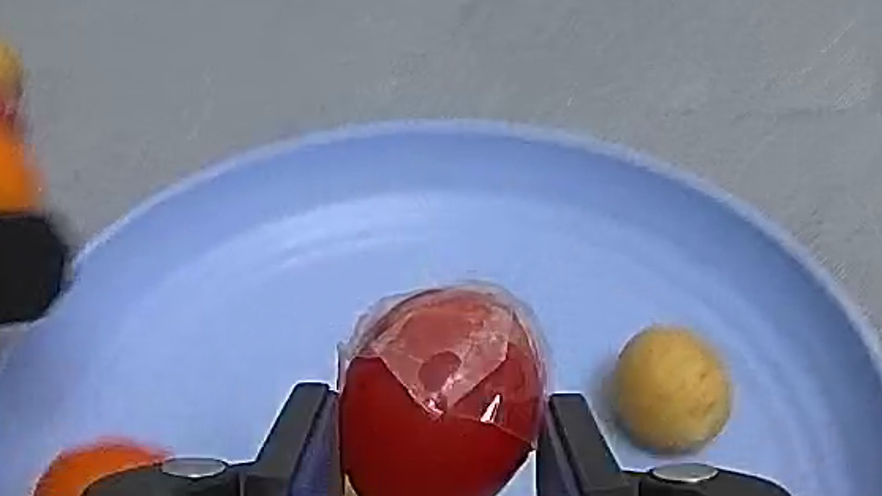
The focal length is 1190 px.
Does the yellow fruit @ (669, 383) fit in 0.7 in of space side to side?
Nope.
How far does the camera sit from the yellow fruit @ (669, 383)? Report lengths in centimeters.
Roughly 25.4 cm.
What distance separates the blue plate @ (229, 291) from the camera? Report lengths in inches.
Roughly 11.7 in.
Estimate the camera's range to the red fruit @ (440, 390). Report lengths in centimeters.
Roughly 13.8 cm.
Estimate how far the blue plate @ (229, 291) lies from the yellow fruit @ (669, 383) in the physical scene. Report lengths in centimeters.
Roughly 11.4 cm.
